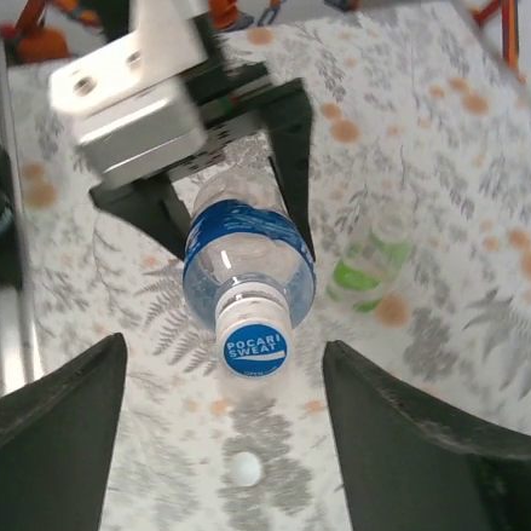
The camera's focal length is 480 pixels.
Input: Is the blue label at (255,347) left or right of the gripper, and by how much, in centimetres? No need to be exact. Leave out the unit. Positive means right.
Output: 1
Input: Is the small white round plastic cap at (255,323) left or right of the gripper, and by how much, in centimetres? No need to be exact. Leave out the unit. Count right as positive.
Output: 1
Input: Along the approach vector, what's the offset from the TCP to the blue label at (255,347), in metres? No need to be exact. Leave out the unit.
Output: 0.02
